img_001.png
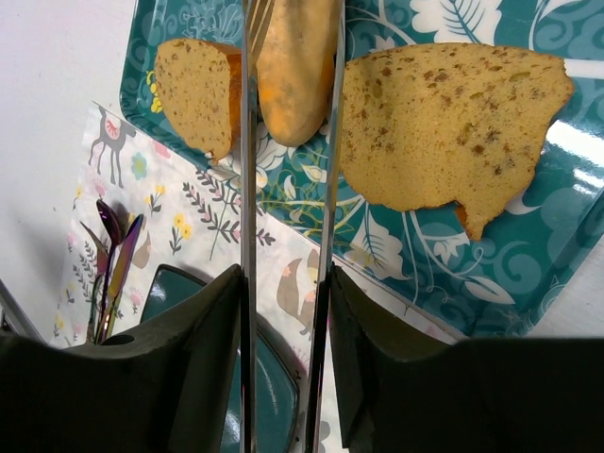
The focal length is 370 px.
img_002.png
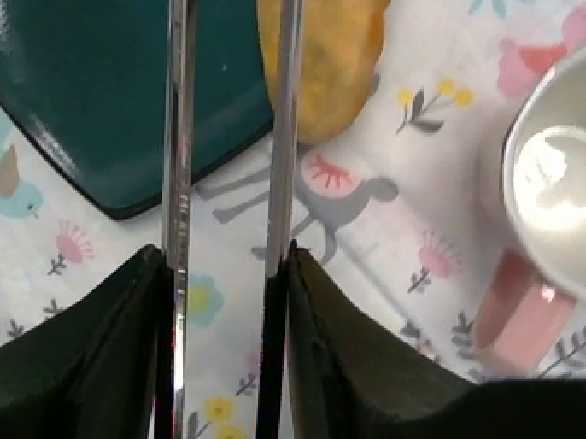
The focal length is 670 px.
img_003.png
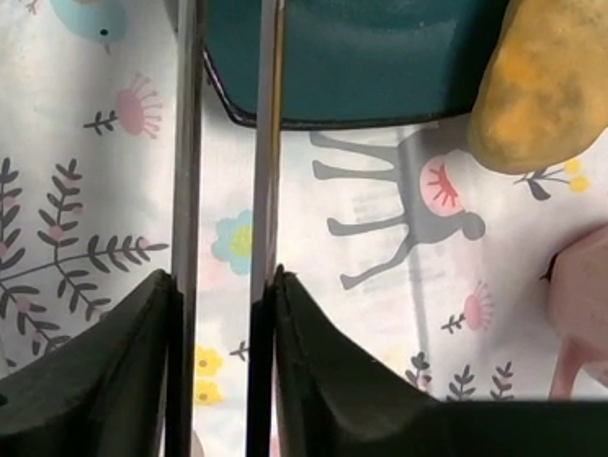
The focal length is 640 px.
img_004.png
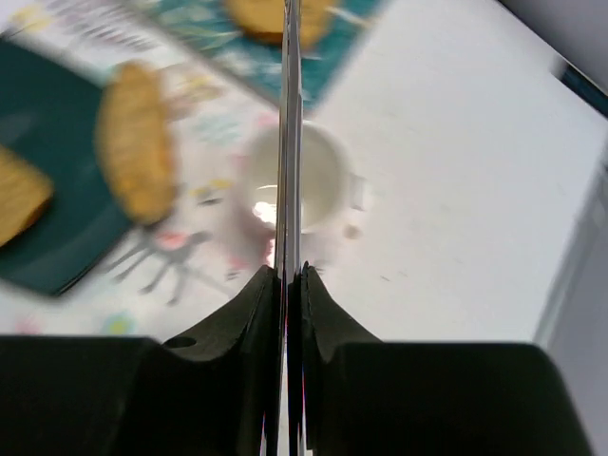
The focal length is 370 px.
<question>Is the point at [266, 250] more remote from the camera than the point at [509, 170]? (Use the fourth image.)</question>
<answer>no</answer>
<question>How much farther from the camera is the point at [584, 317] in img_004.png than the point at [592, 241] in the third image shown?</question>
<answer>150 millimetres</answer>
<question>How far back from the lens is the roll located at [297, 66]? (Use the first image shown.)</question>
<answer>211 millimetres</answer>
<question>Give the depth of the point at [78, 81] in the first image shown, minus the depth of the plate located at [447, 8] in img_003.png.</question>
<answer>157 millimetres</answer>
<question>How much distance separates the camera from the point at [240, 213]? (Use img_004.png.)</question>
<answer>359 millimetres</answer>
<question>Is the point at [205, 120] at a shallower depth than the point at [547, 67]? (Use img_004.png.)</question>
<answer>yes</answer>
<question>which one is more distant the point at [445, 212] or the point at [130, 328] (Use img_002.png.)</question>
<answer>the point at [445, 212]</answer>
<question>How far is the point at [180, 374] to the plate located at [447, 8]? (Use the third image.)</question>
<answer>187 millimetres</answer>
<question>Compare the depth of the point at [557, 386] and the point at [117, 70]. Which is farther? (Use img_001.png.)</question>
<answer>the point at [117, 70]</answer>
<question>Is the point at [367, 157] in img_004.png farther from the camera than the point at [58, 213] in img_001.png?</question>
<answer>no</answer>
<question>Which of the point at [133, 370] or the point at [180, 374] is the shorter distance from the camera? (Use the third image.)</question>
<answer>the point at [133, 370]</answer>
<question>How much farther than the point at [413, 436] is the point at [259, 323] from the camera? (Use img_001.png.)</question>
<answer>250 millimetres</answer>
